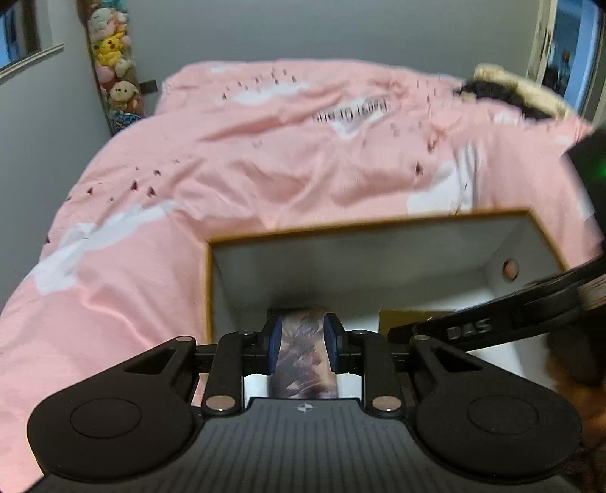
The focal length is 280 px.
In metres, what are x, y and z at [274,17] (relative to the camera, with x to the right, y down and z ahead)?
(-0.179, -1.409, 1.253)

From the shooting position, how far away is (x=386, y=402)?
0.060m

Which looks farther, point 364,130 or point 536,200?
point 364,130

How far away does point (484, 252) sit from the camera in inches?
10.48

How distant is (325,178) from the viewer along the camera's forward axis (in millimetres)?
342

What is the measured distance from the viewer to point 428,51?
56.04 inches

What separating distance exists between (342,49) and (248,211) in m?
1.717

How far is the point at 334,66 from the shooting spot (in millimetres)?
627

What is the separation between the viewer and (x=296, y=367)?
0.706 feet

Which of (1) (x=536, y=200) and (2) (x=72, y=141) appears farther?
(2) (x=72, y=141)

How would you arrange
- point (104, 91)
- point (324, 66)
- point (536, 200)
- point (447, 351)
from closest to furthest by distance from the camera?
point (447, 351)
point (536, 200)
point (324, 66)
point (104, 91)

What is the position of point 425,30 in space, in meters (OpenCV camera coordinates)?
(0.807, -1.465, 1.308)

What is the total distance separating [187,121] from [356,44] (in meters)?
1.520

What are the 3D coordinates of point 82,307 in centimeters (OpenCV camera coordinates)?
(-17.3, 4.3, 16.8)

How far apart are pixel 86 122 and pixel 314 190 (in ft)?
5.627

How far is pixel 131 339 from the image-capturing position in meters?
0.170

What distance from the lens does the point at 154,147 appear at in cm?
43.6

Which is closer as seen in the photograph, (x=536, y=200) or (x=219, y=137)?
(x=536, y=200)

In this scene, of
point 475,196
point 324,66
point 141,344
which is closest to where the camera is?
point 141,344

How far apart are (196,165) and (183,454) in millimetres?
339

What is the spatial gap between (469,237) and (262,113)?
45.0 cm

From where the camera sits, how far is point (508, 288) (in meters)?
0.259

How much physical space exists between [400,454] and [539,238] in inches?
10.82
